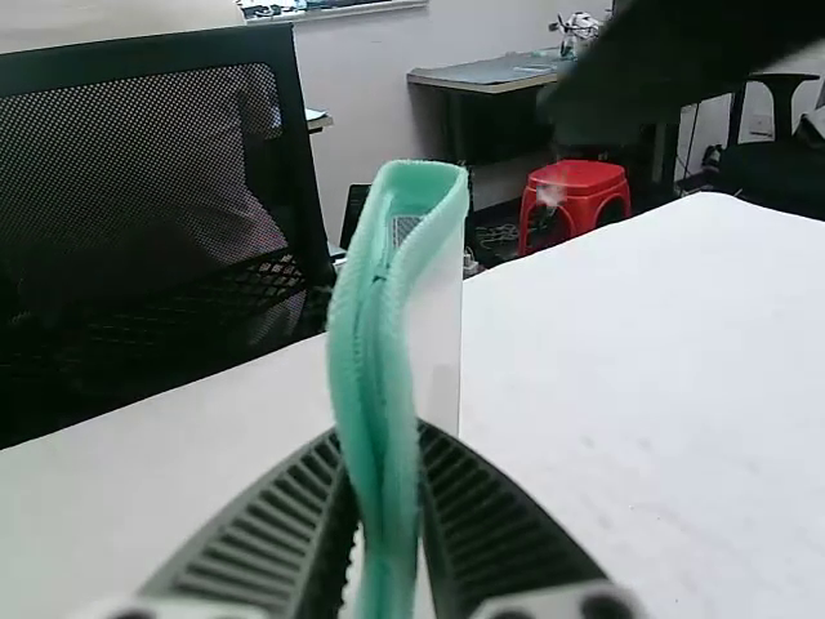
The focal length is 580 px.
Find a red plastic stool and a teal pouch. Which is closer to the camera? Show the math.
Red plastic stool: at (594, 186), depth ~ 184.1 cm
Teal pouch: at (388, 381), depth ~ 11.3 cm
Compare the depths: 11.3 < 184.1
Closer: teal pouch
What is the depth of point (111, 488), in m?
0.388
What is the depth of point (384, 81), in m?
2.204
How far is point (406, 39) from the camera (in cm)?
217.9
